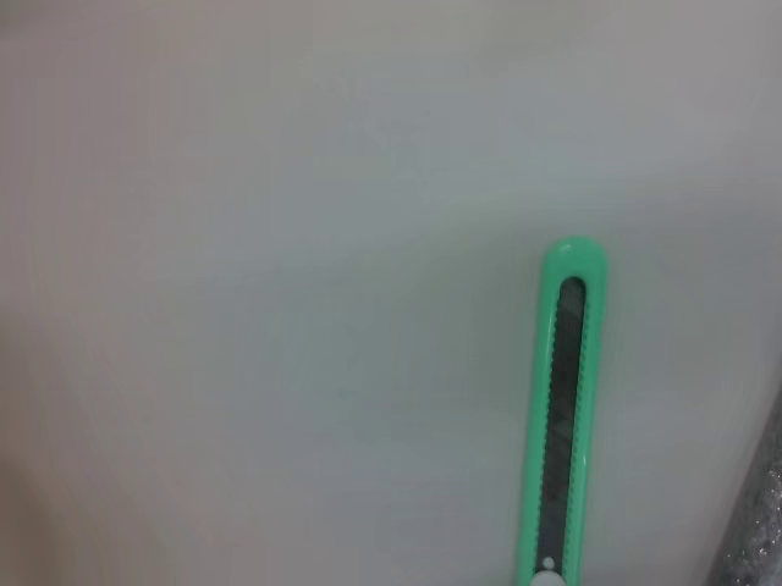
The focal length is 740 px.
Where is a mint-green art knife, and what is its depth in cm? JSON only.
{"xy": [574, 263], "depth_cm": 18.6}
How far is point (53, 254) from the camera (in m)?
0.206
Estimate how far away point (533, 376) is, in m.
0.191
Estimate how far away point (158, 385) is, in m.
0.204
